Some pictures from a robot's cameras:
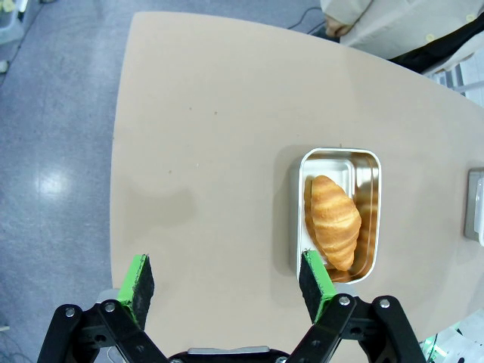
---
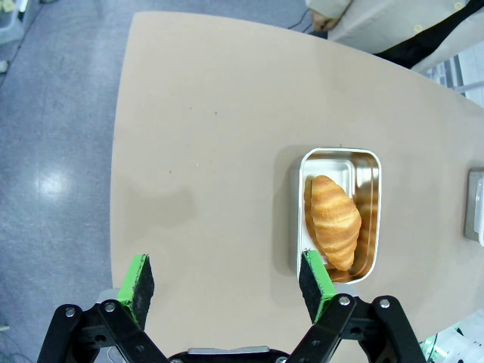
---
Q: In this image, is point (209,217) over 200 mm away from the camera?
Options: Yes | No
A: Yes
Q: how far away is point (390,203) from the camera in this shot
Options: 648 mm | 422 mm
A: 422 mm
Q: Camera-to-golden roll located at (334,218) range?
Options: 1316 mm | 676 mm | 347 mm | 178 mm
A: 347 mm
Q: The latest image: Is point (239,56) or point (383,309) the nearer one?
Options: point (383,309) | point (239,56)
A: point (383,309)
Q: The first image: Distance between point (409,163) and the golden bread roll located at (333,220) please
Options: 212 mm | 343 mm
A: 212 mm
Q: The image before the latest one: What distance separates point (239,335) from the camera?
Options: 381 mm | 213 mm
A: 381 mm
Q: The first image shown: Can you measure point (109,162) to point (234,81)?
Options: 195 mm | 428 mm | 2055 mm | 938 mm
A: 938 mm
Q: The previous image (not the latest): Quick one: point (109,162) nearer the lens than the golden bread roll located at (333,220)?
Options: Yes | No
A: No
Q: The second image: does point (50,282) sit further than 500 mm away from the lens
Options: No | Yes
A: Yes
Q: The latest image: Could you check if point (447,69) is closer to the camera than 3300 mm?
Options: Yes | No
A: Yes
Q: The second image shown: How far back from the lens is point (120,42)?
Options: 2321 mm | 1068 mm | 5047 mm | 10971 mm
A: 1068 mm
